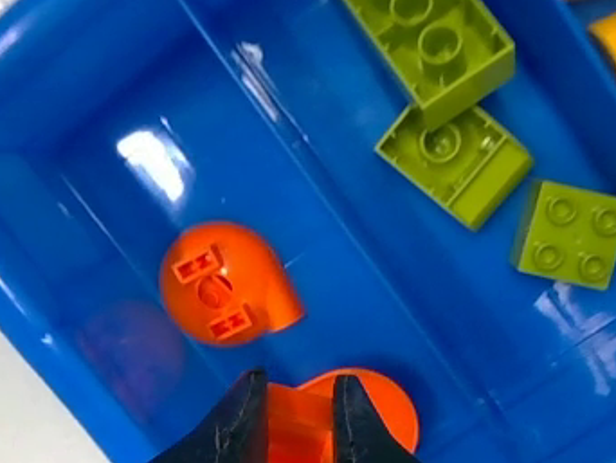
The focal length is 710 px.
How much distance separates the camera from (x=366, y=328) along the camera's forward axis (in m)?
0.269

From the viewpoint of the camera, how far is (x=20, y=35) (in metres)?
0.184

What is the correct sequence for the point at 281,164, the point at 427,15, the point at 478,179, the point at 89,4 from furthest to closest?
1. the point at 281,164
2. the point at 478,179
3. the point at 427,15
4. the point at 89,4

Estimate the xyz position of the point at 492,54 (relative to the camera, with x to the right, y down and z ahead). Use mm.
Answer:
(57, -54, 221)

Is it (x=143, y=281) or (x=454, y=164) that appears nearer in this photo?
(x=454, y=164)

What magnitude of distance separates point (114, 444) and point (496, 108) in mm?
171

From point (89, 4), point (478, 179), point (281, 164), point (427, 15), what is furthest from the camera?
point (281, 164)

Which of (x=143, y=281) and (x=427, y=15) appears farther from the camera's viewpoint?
(x=143, y=281)

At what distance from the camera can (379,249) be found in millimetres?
260

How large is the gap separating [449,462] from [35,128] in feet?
0.599

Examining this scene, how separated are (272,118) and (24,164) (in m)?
0.087

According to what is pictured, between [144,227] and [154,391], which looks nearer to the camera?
[154,391]

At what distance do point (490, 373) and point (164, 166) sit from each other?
0.146 m

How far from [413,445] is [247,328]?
74 mm

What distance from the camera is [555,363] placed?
0.851 feet

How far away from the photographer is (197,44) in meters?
0.261

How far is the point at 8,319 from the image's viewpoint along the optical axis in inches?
7.71

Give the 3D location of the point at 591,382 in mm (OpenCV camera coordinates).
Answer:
(95, 51, 231)

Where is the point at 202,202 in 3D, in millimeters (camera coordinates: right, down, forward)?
(-39, -10, 268)

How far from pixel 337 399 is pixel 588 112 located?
5.91 inches

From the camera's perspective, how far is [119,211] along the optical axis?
271 mm

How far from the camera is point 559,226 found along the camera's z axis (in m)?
0.238

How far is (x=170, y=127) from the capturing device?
0.266 metres
